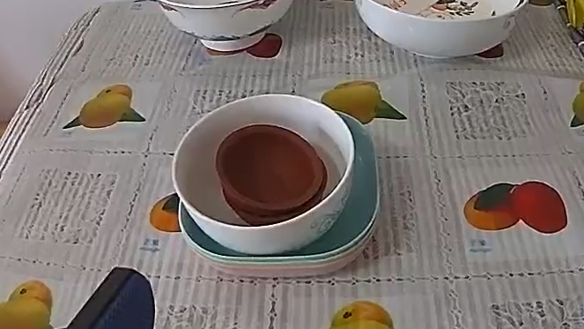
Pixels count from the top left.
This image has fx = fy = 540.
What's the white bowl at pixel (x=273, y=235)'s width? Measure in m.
0.123m or so.
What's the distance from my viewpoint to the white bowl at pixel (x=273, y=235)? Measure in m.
Close to 0.316m.
